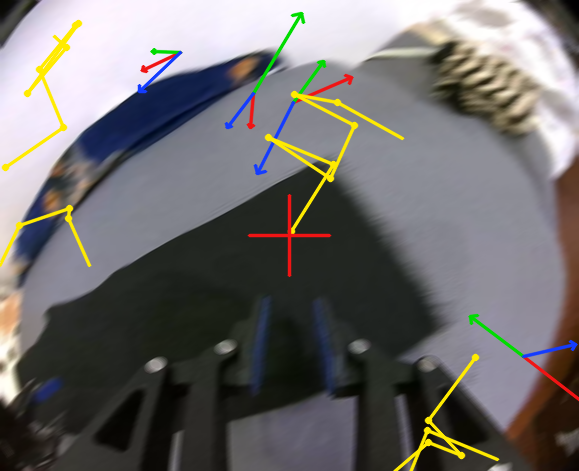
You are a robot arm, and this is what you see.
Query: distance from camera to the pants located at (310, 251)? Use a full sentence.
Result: The pants located at (310, 251) sit 0.196 m from the camera.
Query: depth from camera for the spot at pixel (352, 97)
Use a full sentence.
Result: The distance from the camera to the spot at pixel (352, 97) comes out to 0.305 m.
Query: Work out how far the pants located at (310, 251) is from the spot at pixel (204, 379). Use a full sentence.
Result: The Euclidean distance from the pants located at (310, 251) to the spot at pixel (204, 379) measures 0.148 m.
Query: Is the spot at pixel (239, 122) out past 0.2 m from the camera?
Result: yes
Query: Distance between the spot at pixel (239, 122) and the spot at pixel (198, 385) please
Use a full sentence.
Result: The 3D distance between the spot at pixel (239, 122) and the spot at pixel (198, 385) comes to 0.358 m.
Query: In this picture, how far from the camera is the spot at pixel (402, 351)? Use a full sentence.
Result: Measured from the camera, the spot at pixel (402, 351) is 0.140 m away.
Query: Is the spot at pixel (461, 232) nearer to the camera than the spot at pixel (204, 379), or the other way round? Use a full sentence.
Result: Between the spot at pixel (204, 379) and the spot at pixel (461, 232), the lens is nearest to the spot at pixel (204, 379).
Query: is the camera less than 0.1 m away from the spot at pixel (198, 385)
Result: yes
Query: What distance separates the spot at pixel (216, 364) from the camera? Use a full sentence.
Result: The z-distance from the camera to the spot at pixel (216, 364) is 0.066 m.
